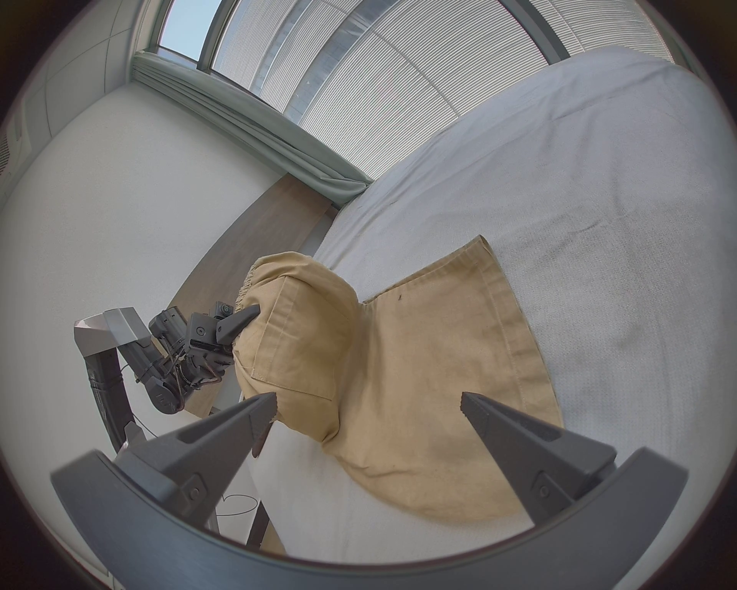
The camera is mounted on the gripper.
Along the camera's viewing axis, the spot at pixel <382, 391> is 0.225 m out.
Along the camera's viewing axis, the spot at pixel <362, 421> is 0.217 m out.
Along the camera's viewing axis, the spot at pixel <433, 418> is 0.159 m out.
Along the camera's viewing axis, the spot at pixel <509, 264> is 0.179 m out.
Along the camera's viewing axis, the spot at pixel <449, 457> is 0.126 m out.
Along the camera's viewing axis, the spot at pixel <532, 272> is 0.155 m out.
